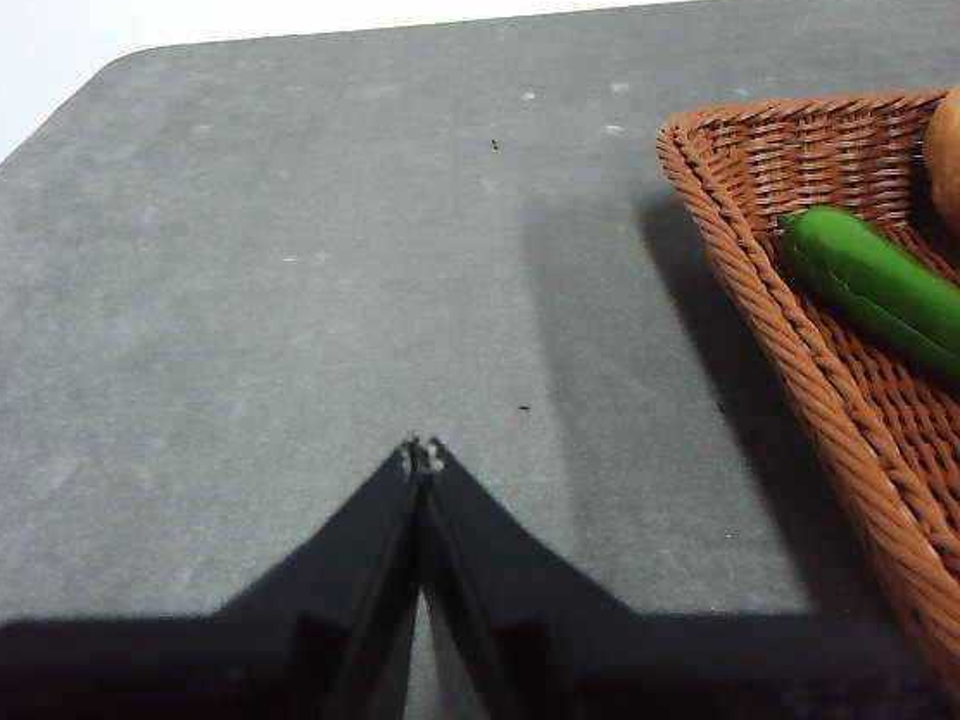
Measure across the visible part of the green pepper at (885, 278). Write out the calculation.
Physical size ≈ 3.2 cm
Endpoints: (853, 325), (905, 251)
Size in pixels = √((905 − 853)² + (325 − 251)²) = 90 px
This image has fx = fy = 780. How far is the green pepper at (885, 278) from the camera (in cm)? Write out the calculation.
Distance from the camera = focal length × physical size / size in pixels = 780 × 3.2 / 90 = 27.7 cm
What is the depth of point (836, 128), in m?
0.36
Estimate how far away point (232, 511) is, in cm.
27.4
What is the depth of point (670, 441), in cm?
28.3
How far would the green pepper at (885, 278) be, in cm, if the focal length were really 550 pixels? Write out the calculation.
Distance from the camera = focal length × physical size / size in pixels = 550 × 3.2 / 90 = 19.6 cm
